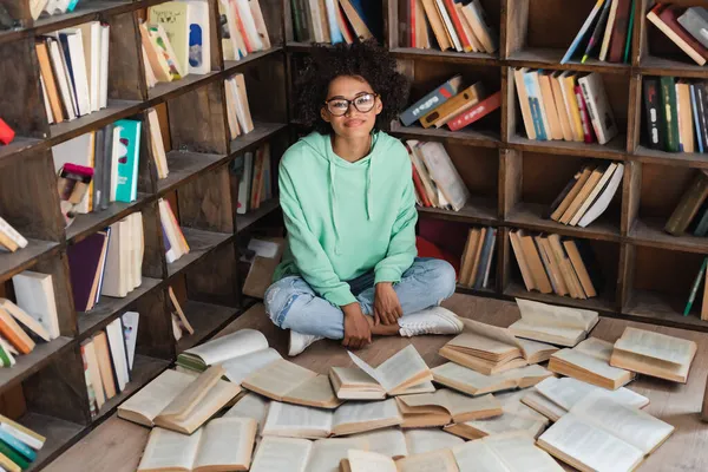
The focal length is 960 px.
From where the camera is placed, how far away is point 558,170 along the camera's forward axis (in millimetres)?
3473

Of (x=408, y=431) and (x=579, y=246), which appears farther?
(x=579, y=246)

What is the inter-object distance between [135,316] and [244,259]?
2.22 ft

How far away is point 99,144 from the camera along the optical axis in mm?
2756

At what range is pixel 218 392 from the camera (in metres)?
2.68

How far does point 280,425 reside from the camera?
256 centimetres

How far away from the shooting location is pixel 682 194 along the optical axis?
3291 millimetres

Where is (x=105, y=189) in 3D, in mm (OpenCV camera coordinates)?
(-719, -135, 2785)

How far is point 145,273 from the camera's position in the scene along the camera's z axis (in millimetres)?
3025

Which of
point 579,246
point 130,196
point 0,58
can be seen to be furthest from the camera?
point 579,246

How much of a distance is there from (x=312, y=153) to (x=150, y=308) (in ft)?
2.36

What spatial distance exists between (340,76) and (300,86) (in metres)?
0.21

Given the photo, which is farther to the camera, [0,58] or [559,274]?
[559,274]

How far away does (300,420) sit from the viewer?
2.58 metres

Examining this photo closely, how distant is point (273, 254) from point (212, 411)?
101 centimetres

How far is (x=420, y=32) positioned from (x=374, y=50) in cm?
26

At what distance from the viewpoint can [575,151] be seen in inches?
125

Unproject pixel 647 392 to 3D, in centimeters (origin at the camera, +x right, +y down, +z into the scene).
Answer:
(83, 44, 272)

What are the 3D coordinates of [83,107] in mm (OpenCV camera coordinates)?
(-742, -351, 2635)

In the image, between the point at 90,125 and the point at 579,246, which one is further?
the point at 579,246

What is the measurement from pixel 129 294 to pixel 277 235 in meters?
0.91

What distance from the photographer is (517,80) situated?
3.21 m

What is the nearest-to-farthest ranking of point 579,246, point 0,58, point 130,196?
point 0,58
point 130,196
point 579,246
